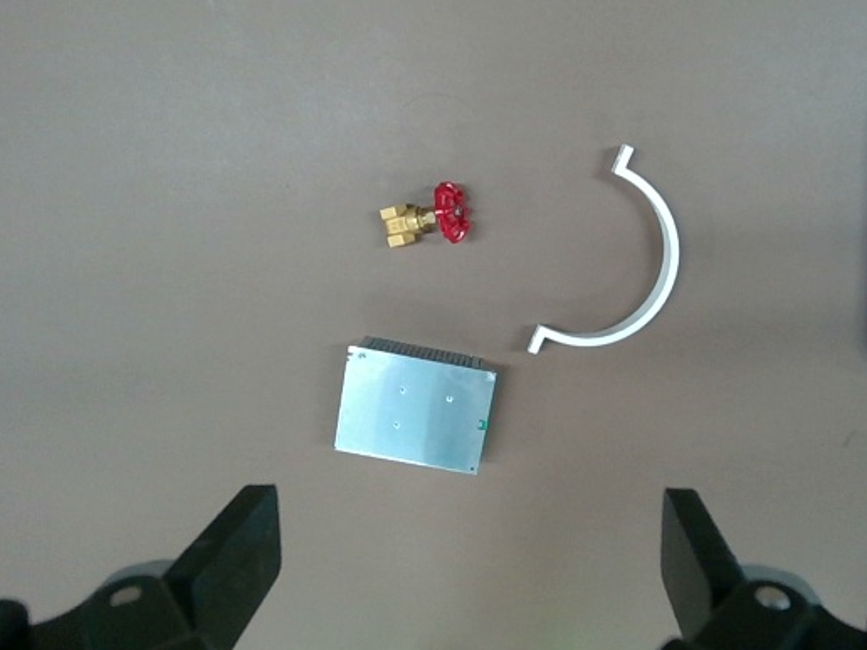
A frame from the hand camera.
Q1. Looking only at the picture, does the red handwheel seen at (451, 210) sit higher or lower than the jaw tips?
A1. higher

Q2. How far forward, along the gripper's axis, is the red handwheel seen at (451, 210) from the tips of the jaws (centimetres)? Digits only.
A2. 38.2

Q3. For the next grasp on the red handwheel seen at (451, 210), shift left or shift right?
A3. left

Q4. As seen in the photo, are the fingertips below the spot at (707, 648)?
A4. no

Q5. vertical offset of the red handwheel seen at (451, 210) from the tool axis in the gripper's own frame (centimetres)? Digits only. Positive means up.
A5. 8.4

